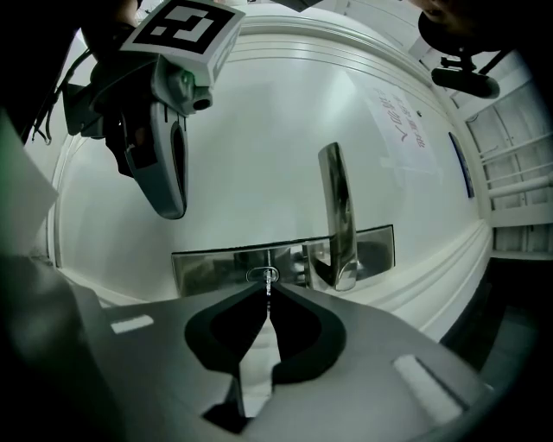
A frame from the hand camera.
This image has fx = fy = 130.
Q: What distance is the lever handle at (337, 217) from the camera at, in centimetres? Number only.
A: 10.0
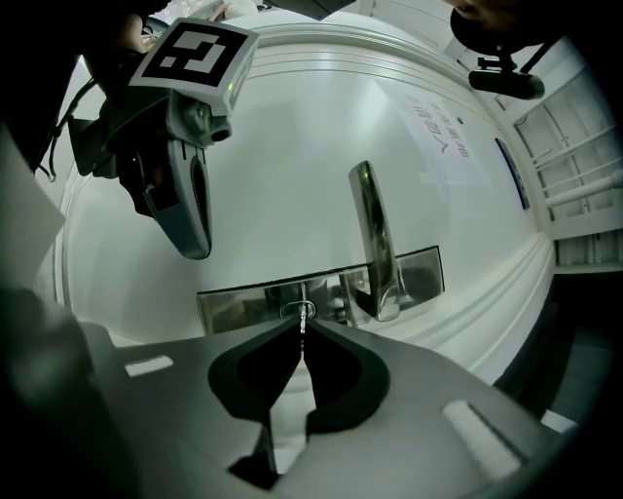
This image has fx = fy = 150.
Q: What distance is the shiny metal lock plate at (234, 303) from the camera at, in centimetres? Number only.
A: 14.9
